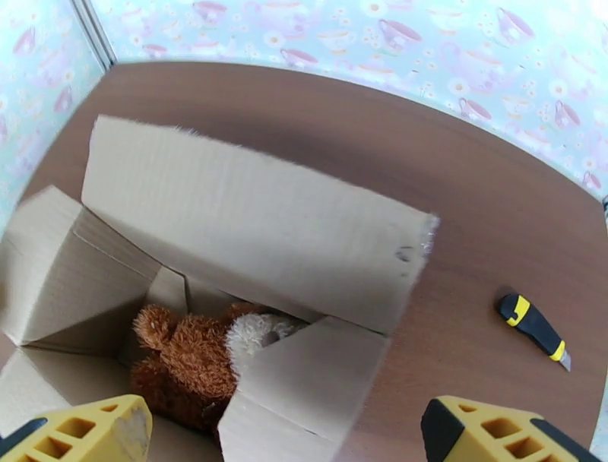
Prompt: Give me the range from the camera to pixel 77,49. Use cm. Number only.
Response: 44.9

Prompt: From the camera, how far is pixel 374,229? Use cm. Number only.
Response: 15.3

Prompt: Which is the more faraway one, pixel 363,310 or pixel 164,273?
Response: pixel 164,273

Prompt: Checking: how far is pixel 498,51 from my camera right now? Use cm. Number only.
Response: 31.4

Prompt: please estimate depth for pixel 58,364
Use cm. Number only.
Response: 18.9

